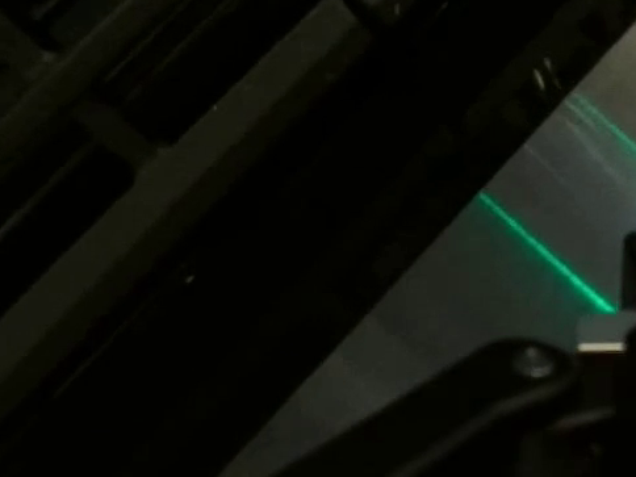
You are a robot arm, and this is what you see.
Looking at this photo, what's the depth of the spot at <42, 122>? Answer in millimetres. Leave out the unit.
266
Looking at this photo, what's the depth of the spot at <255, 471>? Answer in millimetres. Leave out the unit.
225
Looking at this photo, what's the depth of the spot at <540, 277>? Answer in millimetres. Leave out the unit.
206
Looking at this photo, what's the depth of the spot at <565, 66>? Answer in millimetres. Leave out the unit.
308
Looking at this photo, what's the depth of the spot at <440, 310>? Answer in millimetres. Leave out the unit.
218
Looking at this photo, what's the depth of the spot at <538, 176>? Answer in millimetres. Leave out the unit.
219
